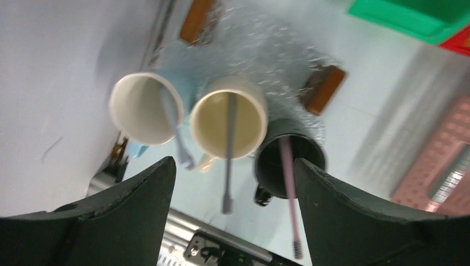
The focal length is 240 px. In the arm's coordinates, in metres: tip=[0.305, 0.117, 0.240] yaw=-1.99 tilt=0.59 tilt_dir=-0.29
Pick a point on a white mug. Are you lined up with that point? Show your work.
White mug: at (136, 107)
Spot straight below the gripper: (247, 109)
Offset right in the picture ≈ -0.137 m
Offset up in the picture ≈ 0.008 m
Picture right, in the arm's axes = (cos(yaw), sin(yaw)) = (cos(-1.99), sin(-1.99)) = (-0.407, -0.913)
Picture up, in the arm's axes = (-sin(yaw), cos(yaw)) = (0.913, -0.407)
Move = offset right × picture right + offset up × picture up = -0.137 × (-0.407, -0.913) + 0.008 × (0.913, -0.407) = (0.063, 0.122) m
Goal = tip + move = (0.305, 0.117) + (0.063, 0.122) = (0.368, 0.239) m
Length of the move = √(0.063² + 0.122²) = 0.137 m
Lined up (within 0.02 m)? 0.137 ≥ 0.02, so no
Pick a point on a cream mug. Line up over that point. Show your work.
Cream mug: at (208, 120)
Spot straight below the gripper: (247, 109)
Offset right in the picture ≈ -0.051 m
Offset up in the picture ≈ -0.013 m
Picture right, in the arm's axes = (cos(yaw), sin(yaw)) = (cos(-1.99), sin(-1.99)) = (-0.407, -0.913)
Picture up, in the arm's axes = (-sin(yaw), cos(yaw)) = (0.913, -0.407)
Move = offset right × picture right + offset up × picture up = -0.051 × (-0.407, -0.913) + (-0.013) × (0.913, -0.407) = (0.009, 0.052) m
Goal = tip + move = (0.305, 0.117) + (0.009, 0.052) = (0.314, 0.169) m
Length of the move = √(0.009² + 0.052²) = 0.053 m
Lined up before moving (within 0.02 m)? 0.053 ≥ 0.02, so no
